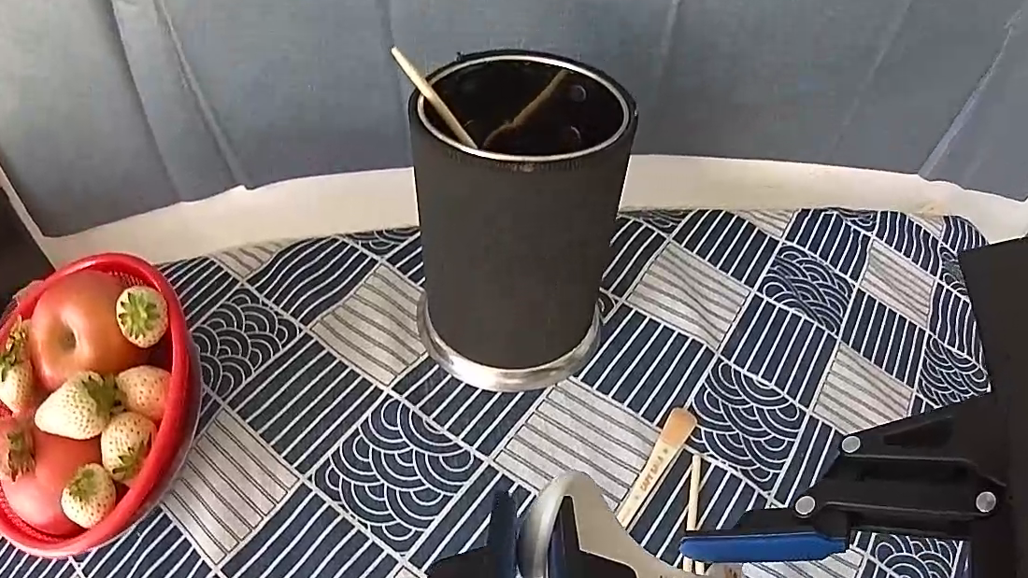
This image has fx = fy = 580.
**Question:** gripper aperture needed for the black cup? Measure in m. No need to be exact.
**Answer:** 0.09m

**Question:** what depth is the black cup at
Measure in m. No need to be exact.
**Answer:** 0.24m

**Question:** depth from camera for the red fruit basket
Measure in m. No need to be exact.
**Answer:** 0.25m

